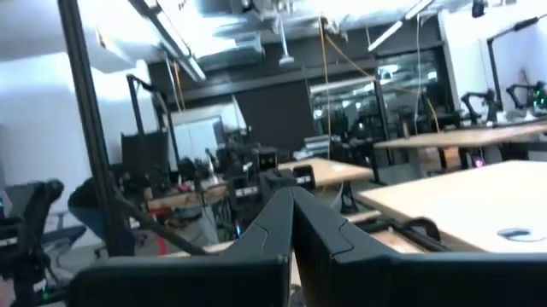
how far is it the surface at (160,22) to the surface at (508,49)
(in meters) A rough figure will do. 4.72 meters
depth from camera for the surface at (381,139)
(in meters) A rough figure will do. 4.47 meters
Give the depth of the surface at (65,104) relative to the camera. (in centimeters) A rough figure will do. 345 centimeters
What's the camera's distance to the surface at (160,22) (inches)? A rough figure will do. 110 inches
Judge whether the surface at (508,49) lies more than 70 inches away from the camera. yes
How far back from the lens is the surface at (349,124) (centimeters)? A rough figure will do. 445 centimeters
